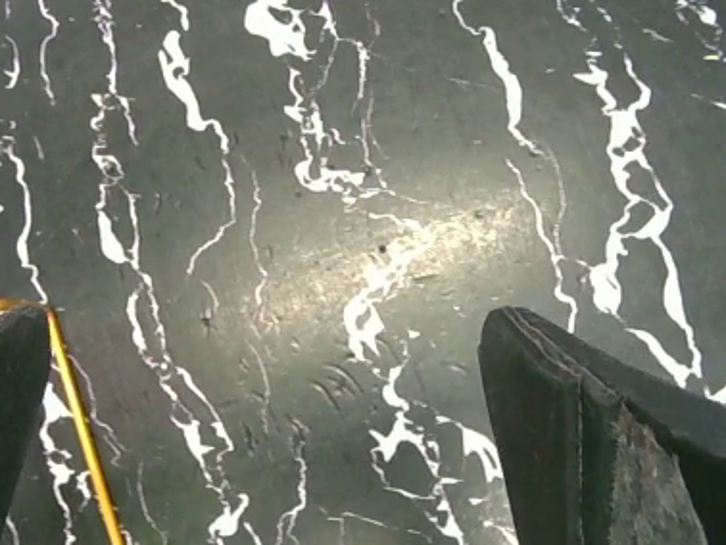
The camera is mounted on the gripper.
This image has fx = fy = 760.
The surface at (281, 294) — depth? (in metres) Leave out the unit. 0.34
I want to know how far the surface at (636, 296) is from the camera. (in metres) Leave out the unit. 0.33
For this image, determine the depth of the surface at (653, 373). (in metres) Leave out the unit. 0.33
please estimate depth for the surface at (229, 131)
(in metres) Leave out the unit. 0.35
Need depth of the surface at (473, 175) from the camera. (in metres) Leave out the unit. 0.34
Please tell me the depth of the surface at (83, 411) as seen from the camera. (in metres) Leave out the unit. 0.34
